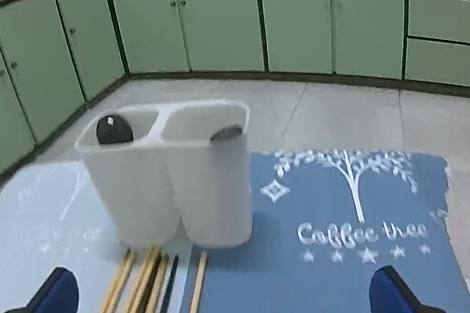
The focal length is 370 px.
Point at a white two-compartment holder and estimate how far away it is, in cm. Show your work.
Location: (171, 175)
Edge pixels: (90, 177), (249, 172)
Size in the image = sqrt((249 - 90)^2 + (177 - 172)^2) = 159 px
Actual size ≈ 14.1 cm
Distance from the camera = focal length * actual size / size in the image = 370 * 14.1 / 159 = 32.8 cm
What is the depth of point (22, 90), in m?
1.493
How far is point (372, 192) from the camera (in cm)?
38.2
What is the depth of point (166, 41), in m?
2.049
